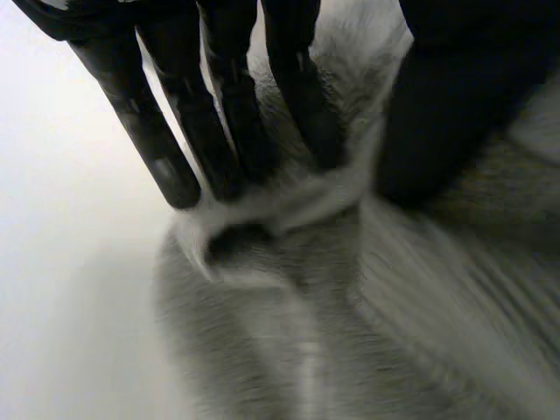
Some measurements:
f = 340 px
<question>Please report the distance between the lens and the spot at (16, 147). (Unit: inches)</question>
<answer>19.5</answer>
<question>Please report the distance between the lens and the spot at (14, 143). (Unit: inches)</question>
<answer>19.5</answer>
<question>How far is it from the spot at (14, 143) over to the spot at (16, 147) in inches?</question>
<answer>0.3</answer>
